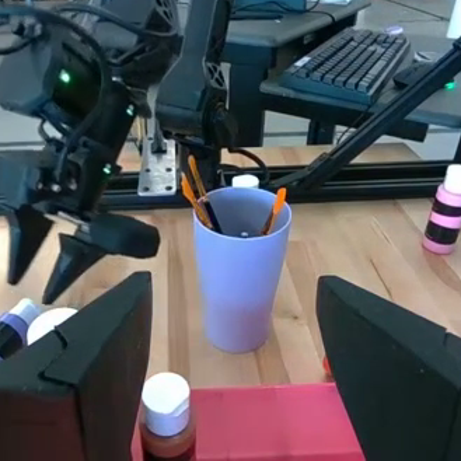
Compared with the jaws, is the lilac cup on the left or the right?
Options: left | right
right
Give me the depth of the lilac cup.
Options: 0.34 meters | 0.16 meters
0.34 meters
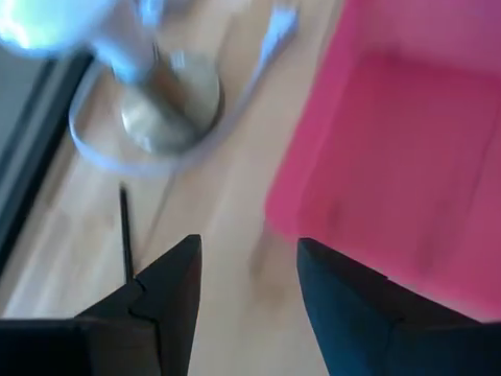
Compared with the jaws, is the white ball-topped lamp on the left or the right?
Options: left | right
left
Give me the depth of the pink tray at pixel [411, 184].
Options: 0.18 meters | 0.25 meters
0.25 meters
